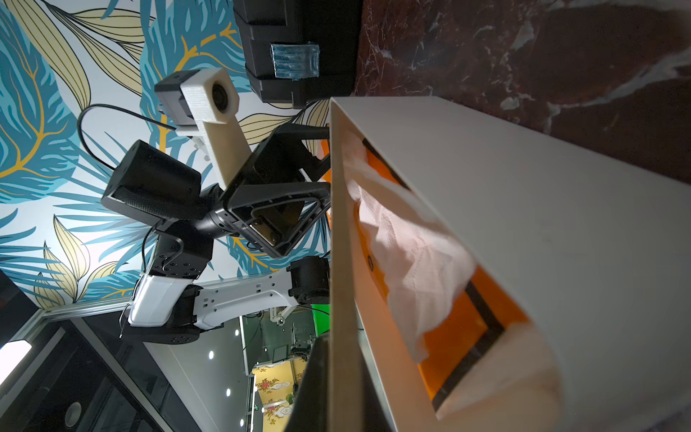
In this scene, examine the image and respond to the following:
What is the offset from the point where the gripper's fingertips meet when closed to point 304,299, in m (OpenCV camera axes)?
(-0.067, 0.106, 0.372)

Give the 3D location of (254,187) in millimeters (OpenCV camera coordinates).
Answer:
(-66, -18, 189)

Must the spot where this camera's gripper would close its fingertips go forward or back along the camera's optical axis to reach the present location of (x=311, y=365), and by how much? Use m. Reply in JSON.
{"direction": "back", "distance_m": 0.019}

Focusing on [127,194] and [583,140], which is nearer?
[583,140]

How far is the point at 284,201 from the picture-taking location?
184mm

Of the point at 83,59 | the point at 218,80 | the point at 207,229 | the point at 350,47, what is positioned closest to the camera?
the point at 218,80

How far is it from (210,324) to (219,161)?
1.263ft

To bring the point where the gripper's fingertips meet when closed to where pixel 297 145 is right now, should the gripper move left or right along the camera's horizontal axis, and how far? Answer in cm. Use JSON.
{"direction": "left", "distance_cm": 4.4}

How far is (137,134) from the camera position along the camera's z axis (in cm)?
58.2

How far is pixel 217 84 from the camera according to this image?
0.616 feet

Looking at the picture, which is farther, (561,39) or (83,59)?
(83,59)

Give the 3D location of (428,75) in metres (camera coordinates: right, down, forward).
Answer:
(0.082, -0.116, 0.221)

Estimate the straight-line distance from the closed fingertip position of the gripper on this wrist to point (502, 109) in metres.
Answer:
0.161

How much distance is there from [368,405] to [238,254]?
82.3cm

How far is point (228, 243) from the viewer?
77.3 cm

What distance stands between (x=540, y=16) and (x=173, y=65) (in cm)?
66.1

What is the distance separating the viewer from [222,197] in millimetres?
210

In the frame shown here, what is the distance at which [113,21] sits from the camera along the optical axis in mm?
482

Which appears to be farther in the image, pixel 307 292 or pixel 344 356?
pixel 307 292

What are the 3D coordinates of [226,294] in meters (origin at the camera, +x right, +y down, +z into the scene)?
(-0.219, 0.149, 0.474)

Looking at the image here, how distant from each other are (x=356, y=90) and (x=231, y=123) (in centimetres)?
28.7

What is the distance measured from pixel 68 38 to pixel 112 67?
73 millimetres

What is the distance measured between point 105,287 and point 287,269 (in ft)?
2.226

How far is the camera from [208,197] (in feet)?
0.859

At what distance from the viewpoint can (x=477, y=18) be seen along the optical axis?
0.161 m

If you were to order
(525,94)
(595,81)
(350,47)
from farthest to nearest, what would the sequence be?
(350,47), (525,94), (595,81)

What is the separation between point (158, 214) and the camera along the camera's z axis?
238mm
